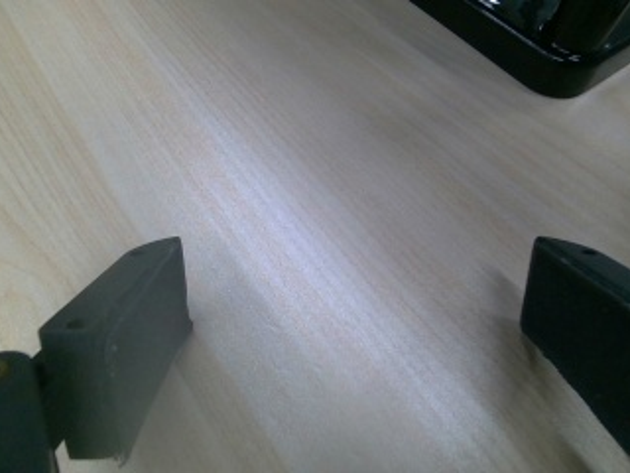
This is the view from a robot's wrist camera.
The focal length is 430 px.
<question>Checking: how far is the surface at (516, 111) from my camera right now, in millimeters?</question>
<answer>The surface at (516, 111) sits about 133 mm away.</answer>
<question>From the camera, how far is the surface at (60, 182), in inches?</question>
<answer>Looks like 4.8 in.</answer>
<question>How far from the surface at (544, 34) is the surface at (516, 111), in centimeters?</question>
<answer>Straight line: 2.4 cm.</answer>
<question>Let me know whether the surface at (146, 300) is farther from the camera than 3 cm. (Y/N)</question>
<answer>Y</answer>
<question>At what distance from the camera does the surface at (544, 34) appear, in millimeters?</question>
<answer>Depth: 130 mm.</answer>
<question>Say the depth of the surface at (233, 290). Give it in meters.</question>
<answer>That's 0.106 m.</answer>
